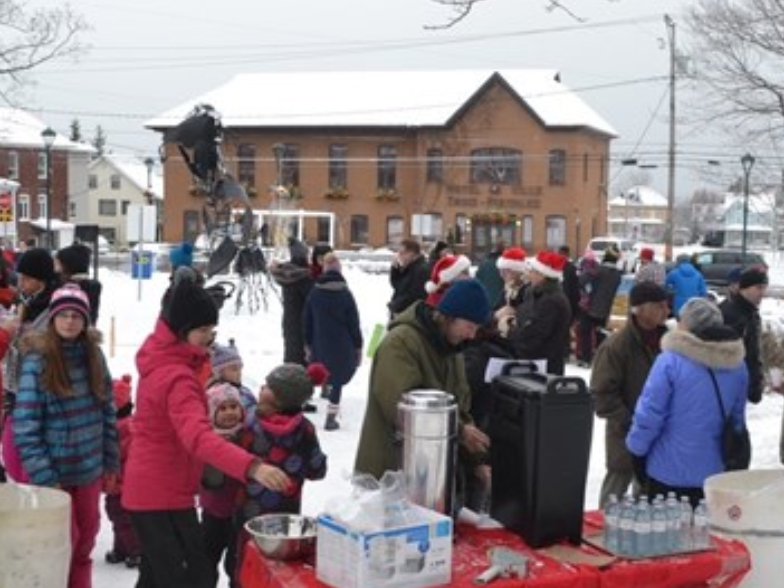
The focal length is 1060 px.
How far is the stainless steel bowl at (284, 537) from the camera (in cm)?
403.1
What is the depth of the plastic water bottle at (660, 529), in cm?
428.7
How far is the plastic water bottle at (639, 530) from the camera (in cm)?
423.8
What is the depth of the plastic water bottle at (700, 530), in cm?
446.9
